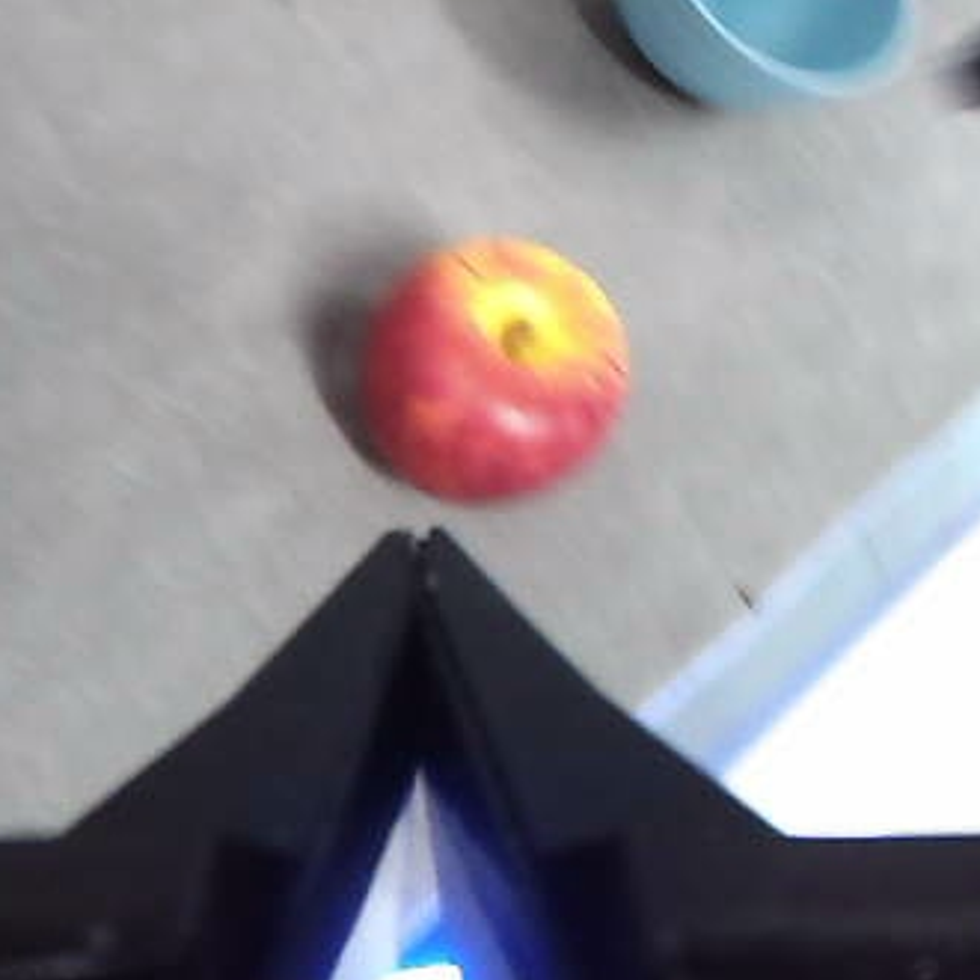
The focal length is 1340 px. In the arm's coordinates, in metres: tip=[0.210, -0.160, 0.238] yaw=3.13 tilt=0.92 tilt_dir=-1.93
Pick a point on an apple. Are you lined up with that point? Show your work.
Apple: pixel (497, 366)
Going straight down, the gripper lands at: (17, 835)
Error right in the image ≈ 0.110 m
Error up in the image ≈ 0.123 m
Image right, in the arm's axes = (cos(yaw), sin(yaw)) = (cos(3.13), sin(3.13)) = (-1.000, 0.012)
Image up, in the arm's axes = (-sin(yaw), cos(yaw)) = (-0.012, -1.000)
Move = error right * image right + error up * image up = 0.110 * (-1.000, 0.012) + 0.123 * (-0.012, -1.000) = (-0.111, -0.122) m
Target = tip + move = (0.210, -0.160) + (-0.111, -0.122) = (0.099, -0.282) m
Length of the move = sqrt((-0.111)^2 + (-0.122)^2) = 0.165 m
Lined up (within 0.02 m)? 0.165 >= 0.02, so no
